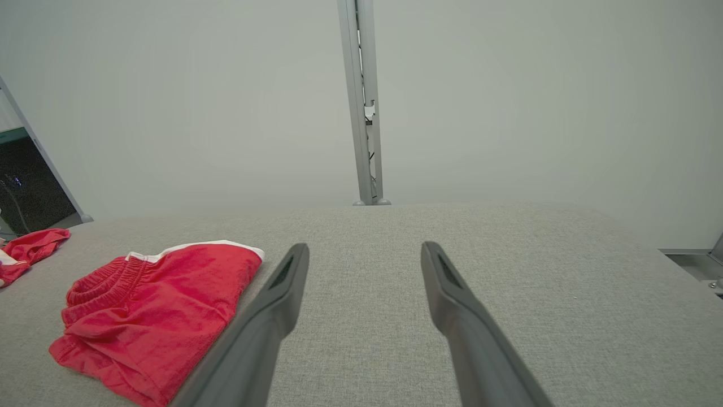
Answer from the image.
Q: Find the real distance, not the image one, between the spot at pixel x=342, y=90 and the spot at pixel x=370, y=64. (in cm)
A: approximately 8.6cm
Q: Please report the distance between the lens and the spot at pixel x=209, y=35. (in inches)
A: approximately 24.6in
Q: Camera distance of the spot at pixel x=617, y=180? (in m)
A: approximately 0.683m
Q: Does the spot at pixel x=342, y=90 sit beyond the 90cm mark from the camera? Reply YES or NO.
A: NO
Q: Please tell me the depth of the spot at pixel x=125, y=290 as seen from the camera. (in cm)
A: approximately 28.3cm
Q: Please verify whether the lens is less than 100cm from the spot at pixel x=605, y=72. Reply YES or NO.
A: YES
